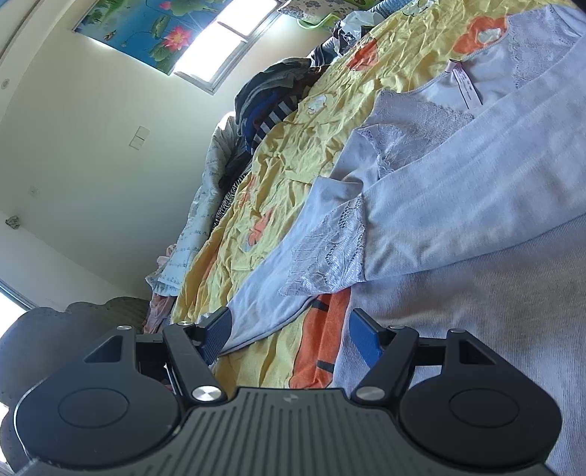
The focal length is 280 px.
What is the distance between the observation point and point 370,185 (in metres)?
0.236

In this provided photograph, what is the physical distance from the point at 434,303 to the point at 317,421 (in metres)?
0.115

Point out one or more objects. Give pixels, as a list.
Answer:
- yellow sheet [286, 165]

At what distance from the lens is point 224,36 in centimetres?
174.9

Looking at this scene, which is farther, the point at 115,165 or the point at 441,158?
the point at 115,165

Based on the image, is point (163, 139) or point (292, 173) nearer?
point (292, 173)

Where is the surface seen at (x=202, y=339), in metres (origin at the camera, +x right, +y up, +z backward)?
(-0.035, -0.039, -0.098)

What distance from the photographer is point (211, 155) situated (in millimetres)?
1113

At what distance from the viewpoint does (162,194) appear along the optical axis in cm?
195.1

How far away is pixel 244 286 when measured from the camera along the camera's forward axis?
1.215 feet

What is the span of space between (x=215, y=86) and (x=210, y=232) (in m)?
1.455

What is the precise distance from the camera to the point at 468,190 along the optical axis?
145 mm

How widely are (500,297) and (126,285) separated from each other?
246.0 centimetres

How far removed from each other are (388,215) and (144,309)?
85.85 inches

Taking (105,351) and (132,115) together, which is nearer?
(105,351)

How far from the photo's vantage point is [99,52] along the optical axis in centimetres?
141.9

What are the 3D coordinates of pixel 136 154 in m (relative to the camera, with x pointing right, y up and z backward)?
(-1.174, 0.644, -1.801)

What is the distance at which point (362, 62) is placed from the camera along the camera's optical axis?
43.5cm
